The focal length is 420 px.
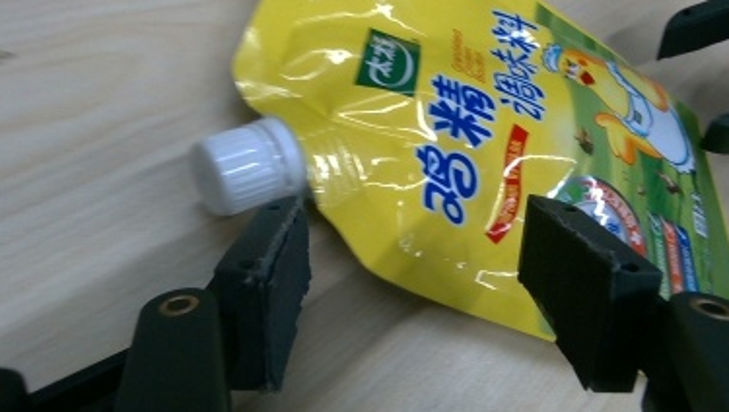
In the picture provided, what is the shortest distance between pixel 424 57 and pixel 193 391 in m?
0.12

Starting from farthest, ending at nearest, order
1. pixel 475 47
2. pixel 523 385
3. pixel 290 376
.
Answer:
pixel 475 47 > pixel 523 385 > pixel 290 376

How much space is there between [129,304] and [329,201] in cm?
5.5

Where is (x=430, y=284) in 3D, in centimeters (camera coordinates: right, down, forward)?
(1.9, 2.2, 12.0)

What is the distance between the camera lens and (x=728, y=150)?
0.17 meters

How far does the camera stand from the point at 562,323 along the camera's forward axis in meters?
0.08

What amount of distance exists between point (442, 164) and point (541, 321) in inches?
2.25

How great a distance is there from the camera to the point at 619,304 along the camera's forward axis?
68mm

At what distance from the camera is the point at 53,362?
96mm

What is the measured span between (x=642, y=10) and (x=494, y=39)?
151 mm

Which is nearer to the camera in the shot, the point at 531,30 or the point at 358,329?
the point at 358,329

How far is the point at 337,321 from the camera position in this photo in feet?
0.39

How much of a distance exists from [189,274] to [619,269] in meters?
0.10

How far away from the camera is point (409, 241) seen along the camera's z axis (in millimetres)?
120

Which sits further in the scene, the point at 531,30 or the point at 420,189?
the point at 531,30

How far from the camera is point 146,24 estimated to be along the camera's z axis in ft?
0.44

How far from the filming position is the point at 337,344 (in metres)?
0.12

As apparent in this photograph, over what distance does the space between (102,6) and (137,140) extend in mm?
47

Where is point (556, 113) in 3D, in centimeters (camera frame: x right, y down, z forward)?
(6.8, -3.2, 14.5)

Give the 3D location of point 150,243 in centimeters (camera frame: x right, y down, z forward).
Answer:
(-5.5, 1.0, 11.1)

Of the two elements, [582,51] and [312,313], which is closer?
[312,313]

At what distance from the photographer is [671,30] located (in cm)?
18.7

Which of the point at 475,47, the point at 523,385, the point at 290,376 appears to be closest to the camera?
the point at 290,376
